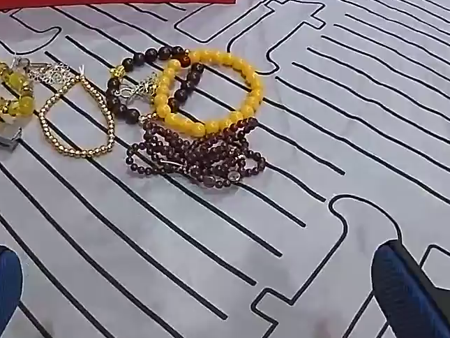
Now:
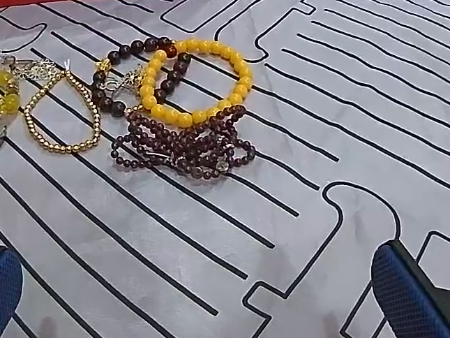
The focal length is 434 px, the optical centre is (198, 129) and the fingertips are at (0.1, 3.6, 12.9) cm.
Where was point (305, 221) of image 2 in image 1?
[311, 232]
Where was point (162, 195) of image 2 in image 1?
[174, 202]
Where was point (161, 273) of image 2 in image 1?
[173, 277]
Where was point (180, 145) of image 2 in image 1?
[193, 154]
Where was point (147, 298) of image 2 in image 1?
[159, 301]
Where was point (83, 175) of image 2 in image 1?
[97, 180]
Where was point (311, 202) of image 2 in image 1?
[318, 214]
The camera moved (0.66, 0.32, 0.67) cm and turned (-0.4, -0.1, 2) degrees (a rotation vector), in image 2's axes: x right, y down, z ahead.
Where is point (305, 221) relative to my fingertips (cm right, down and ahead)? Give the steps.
Same point in image 1: (311, 232)
Lens distortion: too large to triangulate
Depth by eye ≈ 17.7 cm
Right of the camera ≈ 4.5 cm
Down from the camera ≈ 3.9 cm
From the fingertips = (right, down, depth) - fingertips = (4.5, 3.9, 17.7) - (0.1, 3.6, 12.9) = (4.4, 0.3, 4.8) cm
Would closing now pinch that exact spot? no
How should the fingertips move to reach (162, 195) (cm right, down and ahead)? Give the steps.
Same point in image 1: (174, 202)
Lens distortion: small
Corrected for the turn = (174, 202) rotated by (0.4, 0.1, -2) degrees = (177, 200)
Parallax in x = 177 - 162 = 15 px
Pixels from centre = 177 - 198 = -21 px
Depth = (focal length * move right - pixels from centre * move ahead) / parallax = (434 * 0.66 - (-21) * 0.67) / 15 = (286.44 - (-14.07)) / 15 = 300.51 / 15 = 20.0 cm
Right of the camera = (x - centre x) * depth / focal length = (162 - 198) * 20.0 / 434 = -1.7 cm
Down from the camera = (y - centre y) * depth / focal length = (195 - 129) * 20.0 / 434 = 3.0 cm
From the fingertips = (right, down, depth) - fingertips = (-1.7, 3.0, 20.0) - (0.1, 3.6, 12.9) = (-1.8, -0.6, 7.1) cm
Would closing now pinch that exact spot? no
